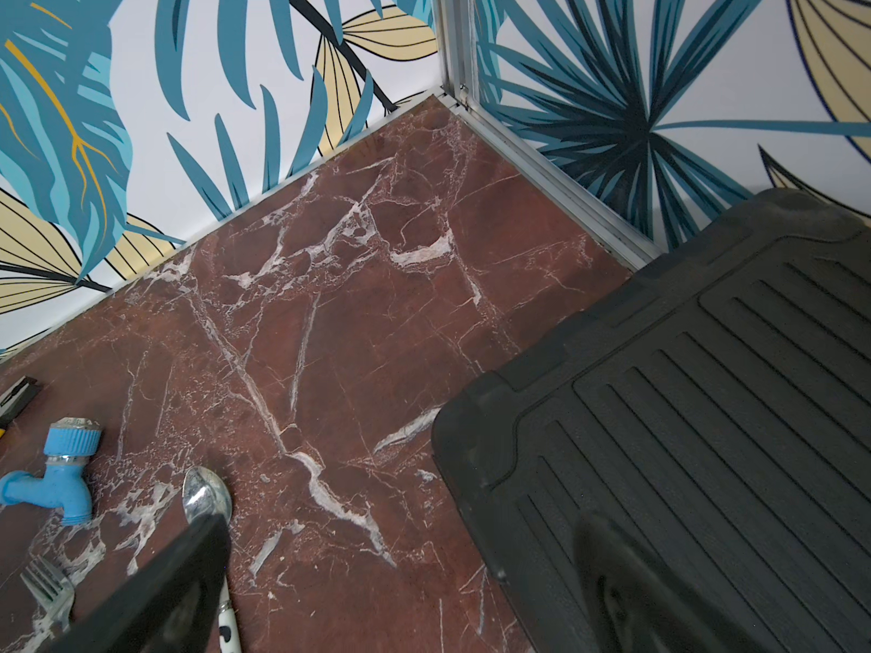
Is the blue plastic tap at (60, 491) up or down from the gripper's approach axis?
down

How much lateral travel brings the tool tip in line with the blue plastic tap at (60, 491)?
left 295 mm

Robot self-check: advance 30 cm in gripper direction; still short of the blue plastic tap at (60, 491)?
no

